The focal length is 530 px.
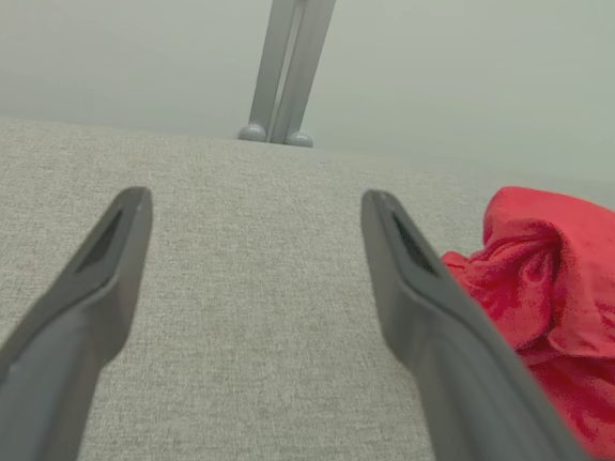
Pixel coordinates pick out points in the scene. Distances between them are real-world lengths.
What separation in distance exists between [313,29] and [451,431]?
668 millimetres

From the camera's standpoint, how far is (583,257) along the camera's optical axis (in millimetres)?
211

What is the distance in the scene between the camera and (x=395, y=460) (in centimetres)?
22.7

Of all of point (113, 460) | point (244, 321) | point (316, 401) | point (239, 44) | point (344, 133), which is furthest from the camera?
point (344, 133)

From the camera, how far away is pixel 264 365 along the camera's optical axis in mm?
245

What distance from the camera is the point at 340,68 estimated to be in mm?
714

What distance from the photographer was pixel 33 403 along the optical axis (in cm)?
6.1

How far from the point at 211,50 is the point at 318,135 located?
20.2 centimetres

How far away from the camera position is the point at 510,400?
6.9 centimetres

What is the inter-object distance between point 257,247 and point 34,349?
0.794 ft

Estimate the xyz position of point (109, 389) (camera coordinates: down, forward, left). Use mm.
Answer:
(66, 214, 82)

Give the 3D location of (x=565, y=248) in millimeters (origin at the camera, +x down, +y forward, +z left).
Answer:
(6, 212, -97)

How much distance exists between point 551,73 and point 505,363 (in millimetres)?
824

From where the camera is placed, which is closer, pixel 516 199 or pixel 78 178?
pixel 516 199

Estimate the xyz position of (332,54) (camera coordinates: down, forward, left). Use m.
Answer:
(-0.240, 0.698, -0.033)

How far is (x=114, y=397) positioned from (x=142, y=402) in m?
0.012

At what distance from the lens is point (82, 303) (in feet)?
0.244

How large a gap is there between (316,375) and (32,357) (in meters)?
0.193

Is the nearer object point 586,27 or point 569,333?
point 569,333

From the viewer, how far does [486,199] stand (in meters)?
0.440

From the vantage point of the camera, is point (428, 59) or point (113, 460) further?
point (428, 59)

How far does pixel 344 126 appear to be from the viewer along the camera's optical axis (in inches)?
30.32

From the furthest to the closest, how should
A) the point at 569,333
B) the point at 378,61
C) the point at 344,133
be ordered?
the point at 344,133 > the point at 378,61 > the point at 569,333
